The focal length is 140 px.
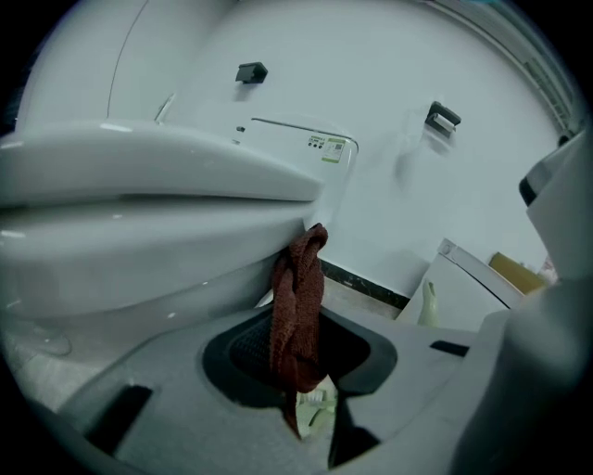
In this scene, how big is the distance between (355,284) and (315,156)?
2.385 ft

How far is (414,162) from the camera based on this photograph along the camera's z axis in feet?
1.719

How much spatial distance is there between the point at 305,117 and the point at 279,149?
0.455 feet

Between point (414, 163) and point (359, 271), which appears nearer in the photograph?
point (414, 163)

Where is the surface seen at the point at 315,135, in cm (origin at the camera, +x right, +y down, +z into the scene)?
(5.6, -29.2, 35.6)

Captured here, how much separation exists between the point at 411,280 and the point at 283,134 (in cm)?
98.0

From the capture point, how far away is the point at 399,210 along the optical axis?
61.2cm

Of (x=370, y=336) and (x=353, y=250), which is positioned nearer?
(x=370, y=336)

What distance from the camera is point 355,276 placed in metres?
0.767

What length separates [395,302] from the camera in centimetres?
72.9

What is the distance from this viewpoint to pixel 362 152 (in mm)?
594

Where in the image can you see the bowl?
[139, 269]

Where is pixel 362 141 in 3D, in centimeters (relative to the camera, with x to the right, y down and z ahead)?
(32.9, -46.8, 57.7)

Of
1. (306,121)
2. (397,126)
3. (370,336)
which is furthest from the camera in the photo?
(397,126)

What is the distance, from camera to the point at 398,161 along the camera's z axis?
0.550m

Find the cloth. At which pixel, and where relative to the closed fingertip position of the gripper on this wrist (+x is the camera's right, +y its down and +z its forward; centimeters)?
[299,297], offset (-0.6, -1.2, -2.1)

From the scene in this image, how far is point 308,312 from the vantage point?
84mm

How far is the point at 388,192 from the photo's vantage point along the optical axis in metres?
0.608

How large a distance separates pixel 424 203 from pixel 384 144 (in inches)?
14.30
